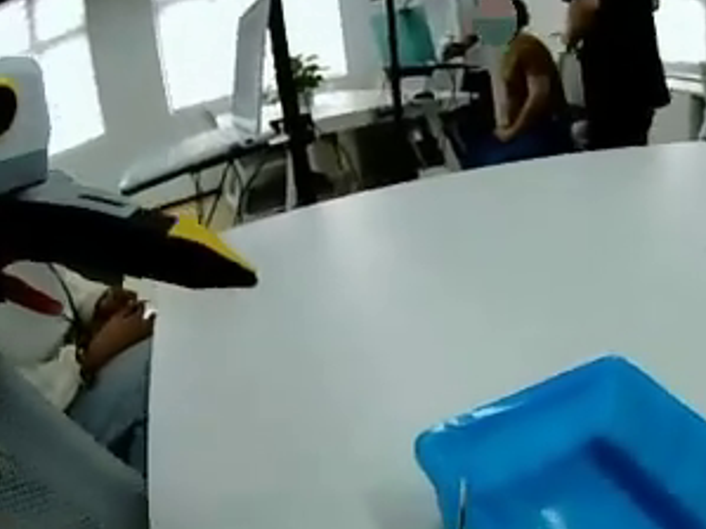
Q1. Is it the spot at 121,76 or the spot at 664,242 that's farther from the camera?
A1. The spot at 121,76

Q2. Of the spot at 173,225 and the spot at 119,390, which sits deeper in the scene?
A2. The spot at 119,390

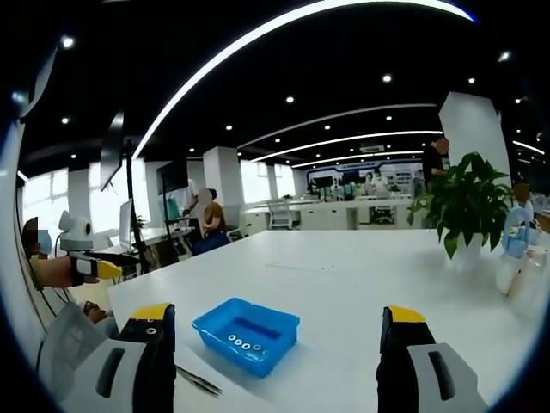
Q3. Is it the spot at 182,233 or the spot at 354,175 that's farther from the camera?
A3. The spot at 354,175

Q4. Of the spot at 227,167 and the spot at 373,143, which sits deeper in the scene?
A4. The spot at 373,143

